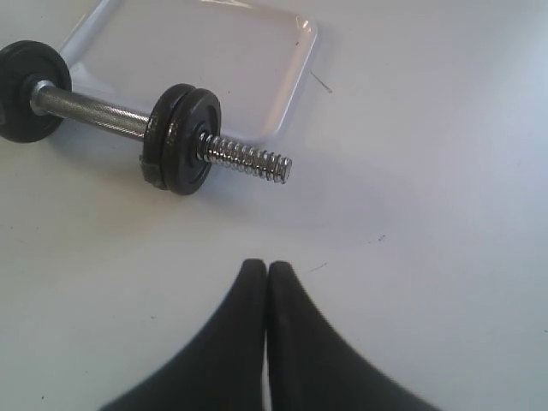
What's the camera's distance to point <467, 143> (meters)? Digits only.
Answer: 0.437
Straight-line distance, point <397, 25> to point <467, 143> (meters)? Digits only.
Answer: 0.189
For this image, is the camera closer to point <175, 268> or not, when compared with point <397, 25>? (yes/no)
Answer: Yes
From where this photo was taken, how far away is point <533, 250> (meters)? Digits only.
Answer: 0.376
How far away from the viewer does point <509, 344> sit (meters)? Digits only.
Answer: 0.337
From the camera's point of view, is point <546, 156> more than 0.3 m away? (yes/no)
Answer: Yes
Need depth of point <150, 205> from the camera. Measure in meters. Digits only.
Answer: 0.414
